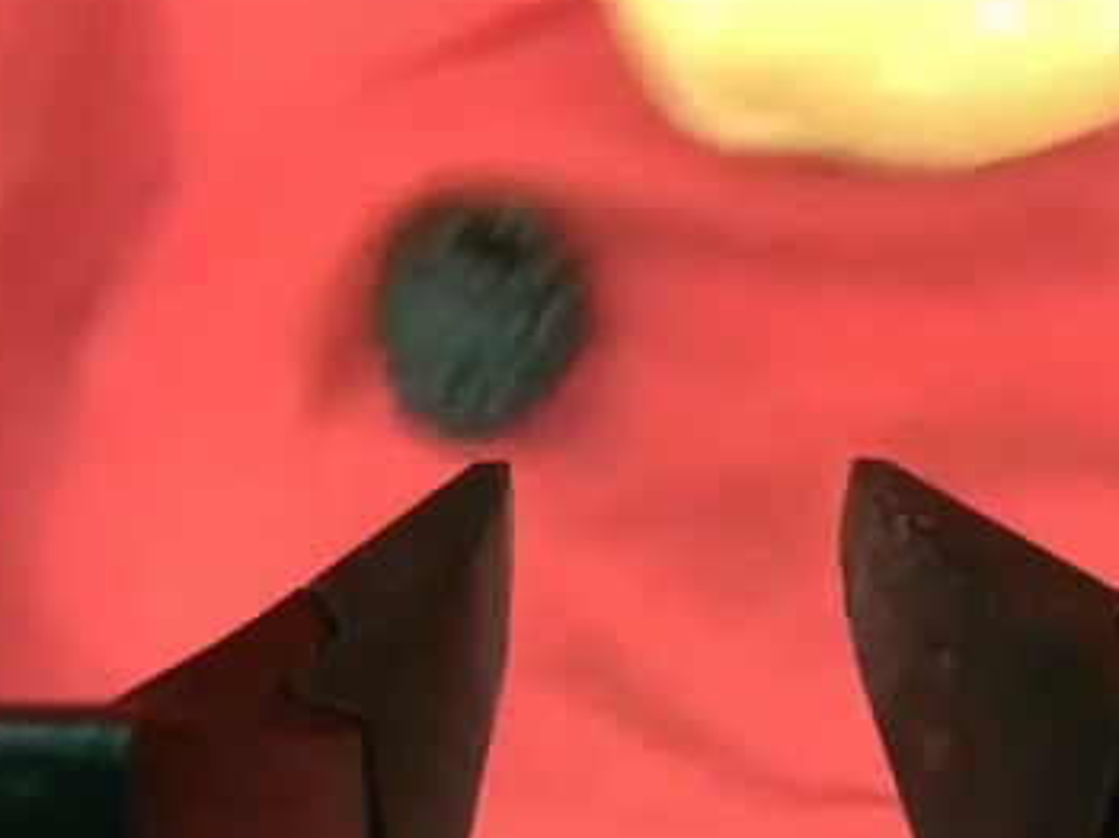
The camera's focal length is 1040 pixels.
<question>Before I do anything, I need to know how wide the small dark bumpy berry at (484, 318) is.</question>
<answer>1.0 in</answer>
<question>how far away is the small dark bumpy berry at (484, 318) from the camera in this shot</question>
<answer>4.6 in</answer>
